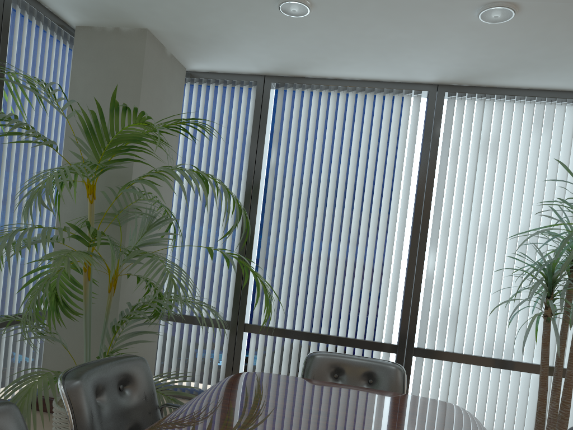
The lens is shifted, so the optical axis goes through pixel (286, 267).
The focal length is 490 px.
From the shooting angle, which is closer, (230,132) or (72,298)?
(72,298)

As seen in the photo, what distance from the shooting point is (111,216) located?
11.8 ft

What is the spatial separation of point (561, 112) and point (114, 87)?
3.64 meters

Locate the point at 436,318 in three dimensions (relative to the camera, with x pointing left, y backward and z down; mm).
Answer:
(-1314, -4317, 449)

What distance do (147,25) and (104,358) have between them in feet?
8.48

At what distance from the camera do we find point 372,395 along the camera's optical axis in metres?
2.71

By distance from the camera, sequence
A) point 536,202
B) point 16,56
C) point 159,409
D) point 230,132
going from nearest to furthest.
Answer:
point 159,409
point 16,56
point 536,202
point 230,132

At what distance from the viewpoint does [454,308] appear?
4.31m

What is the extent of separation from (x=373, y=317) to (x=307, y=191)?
128 centimetres

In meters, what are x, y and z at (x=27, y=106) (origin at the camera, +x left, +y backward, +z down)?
(1.95, -3.73, -1.21)

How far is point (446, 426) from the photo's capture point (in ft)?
7.55

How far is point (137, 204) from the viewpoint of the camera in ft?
12.9

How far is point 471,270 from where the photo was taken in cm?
426

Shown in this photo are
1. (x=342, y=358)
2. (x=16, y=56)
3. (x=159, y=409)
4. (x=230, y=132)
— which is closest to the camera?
(x=159, y=409)

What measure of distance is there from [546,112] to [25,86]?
3.96 metres

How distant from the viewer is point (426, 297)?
4.34m

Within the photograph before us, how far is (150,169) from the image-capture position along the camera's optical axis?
13.4ft

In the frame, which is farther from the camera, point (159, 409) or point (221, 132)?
point (221, 132)

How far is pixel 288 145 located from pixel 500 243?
2.07m

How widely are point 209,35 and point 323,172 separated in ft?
4.87

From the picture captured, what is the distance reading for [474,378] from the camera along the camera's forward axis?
4.28 m

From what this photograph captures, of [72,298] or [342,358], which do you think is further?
[72,298]

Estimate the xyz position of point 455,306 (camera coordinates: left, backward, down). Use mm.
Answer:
(-1471, -4302, 340)
